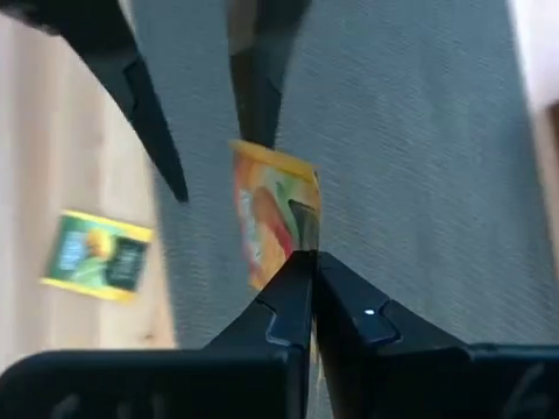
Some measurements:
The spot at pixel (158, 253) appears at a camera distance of 0.329 meters.
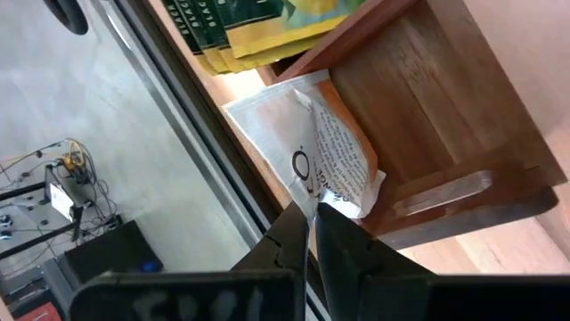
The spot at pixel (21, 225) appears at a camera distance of 2.530 meters.
